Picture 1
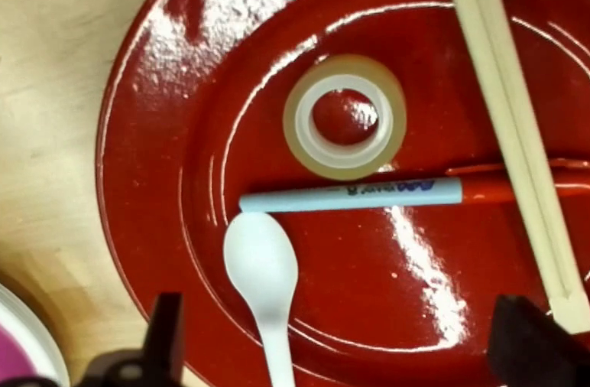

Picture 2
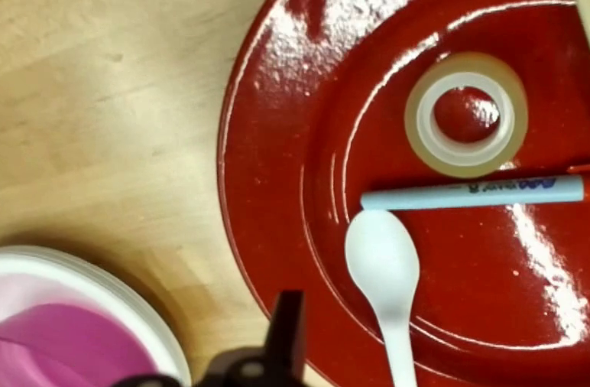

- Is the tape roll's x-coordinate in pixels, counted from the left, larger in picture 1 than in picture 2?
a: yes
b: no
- b
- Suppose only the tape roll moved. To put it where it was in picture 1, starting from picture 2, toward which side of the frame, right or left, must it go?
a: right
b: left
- b
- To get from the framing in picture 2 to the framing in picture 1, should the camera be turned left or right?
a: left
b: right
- b
